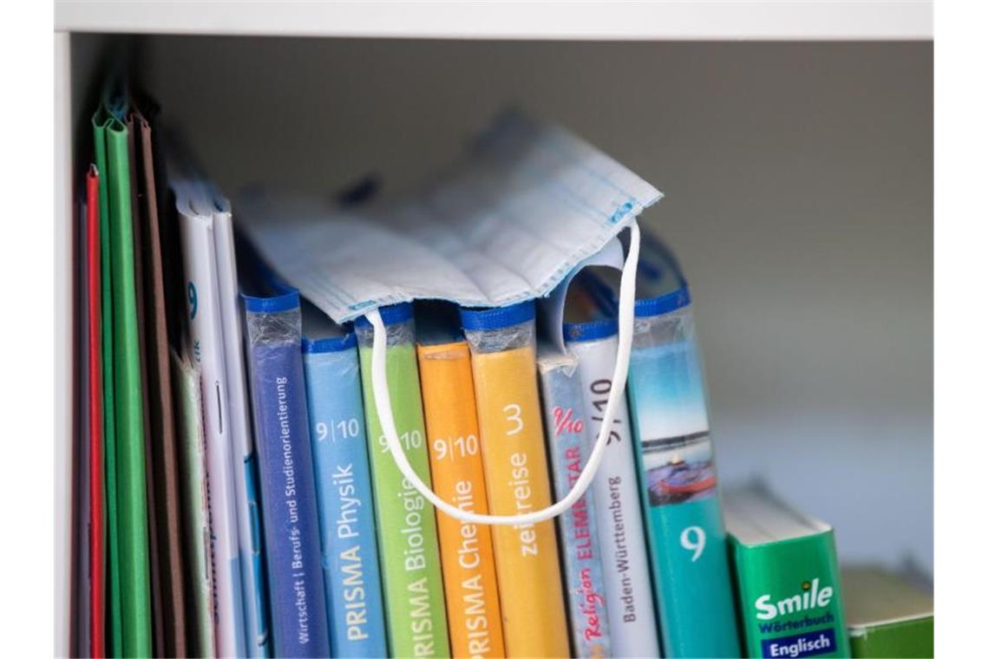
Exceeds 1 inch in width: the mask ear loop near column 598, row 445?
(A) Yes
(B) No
A
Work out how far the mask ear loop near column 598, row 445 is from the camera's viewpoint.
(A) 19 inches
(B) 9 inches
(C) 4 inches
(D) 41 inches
A
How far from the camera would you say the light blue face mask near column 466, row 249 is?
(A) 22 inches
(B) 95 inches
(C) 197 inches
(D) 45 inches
A
